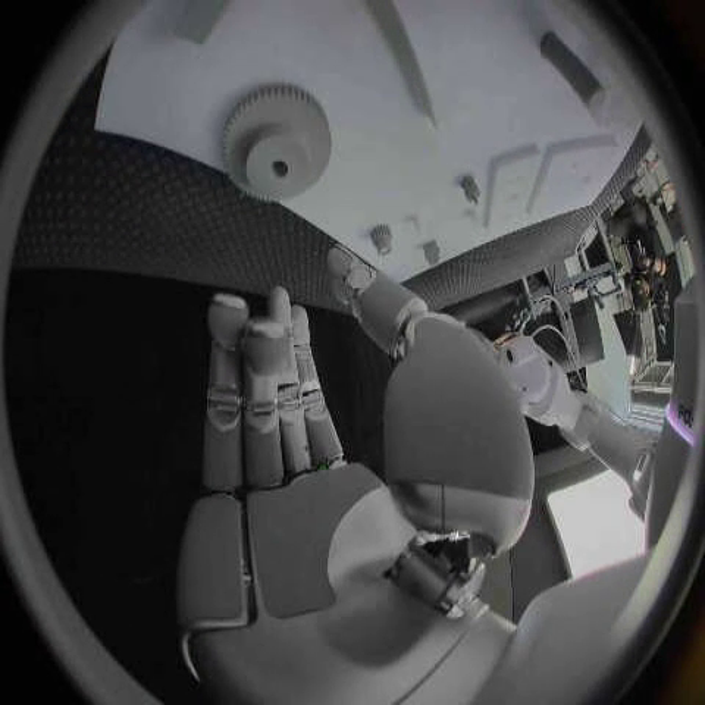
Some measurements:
What distance separates the surface at 410,137 from the camera?
Answer: 9.9 cm
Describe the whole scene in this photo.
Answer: A robotic hand with jointed fingers and a thumb reaches up toward a pale work surface, seen through a round, fisheye-style view. A large toothed gear and several smaller parts rest on the surface. Cluttered equipment and cables are visible in the background on the right.
How far off is the gear seen at 276,143 from whoever took this picture?
Answer: 7.1 cm
Need depth of the surface at 489,269 from the camera.
Answer: 37.3 cm
Measure how far the gear seen at 276,143 and the surface at 489,269 are from each other.
Answer: 48.0 cm
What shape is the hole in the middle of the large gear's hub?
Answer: Round
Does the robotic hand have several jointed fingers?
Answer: Yes, the robotic hand has several jointed fingers.
